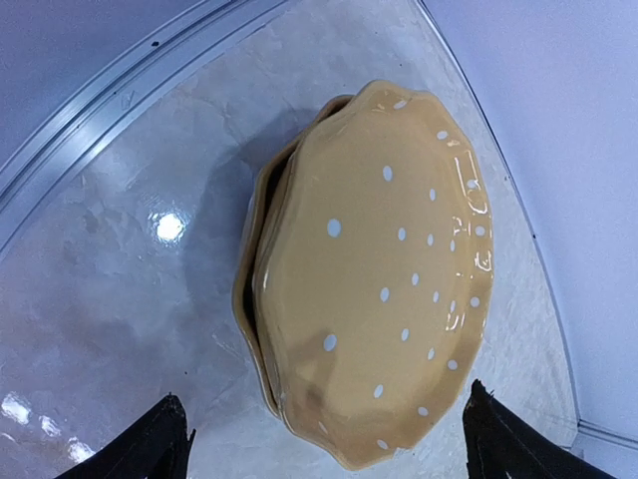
The camera's distance to pixel (574,292) comes out to 42.8 cm.
In the comparison between pixel (412,251) and pixel (292,406), the closer to the camera is pixel (292,406).
In this image, the depth of pixel (85,119) is roughly 14.7 cm.
The camera's distance to pixel (243,208) comes out to 18.5 cm.
The depth of pixel (520,246) exceeds that of pixel (73,76) by 20.7 cm.
A straight line from pixel (574,292) to pixel (85,119) would be 59.2 cm long.
In the real scene, pixel (292,406) and pixel (412,251) are separated by 10.2 cm, point to point.
